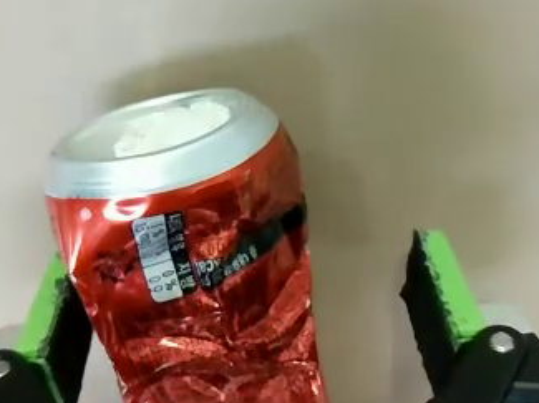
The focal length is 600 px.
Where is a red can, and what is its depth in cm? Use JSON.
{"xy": [176, 196], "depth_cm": 10.1}
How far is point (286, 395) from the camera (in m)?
0.116
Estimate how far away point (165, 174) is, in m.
0.101
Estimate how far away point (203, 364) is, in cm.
11.0
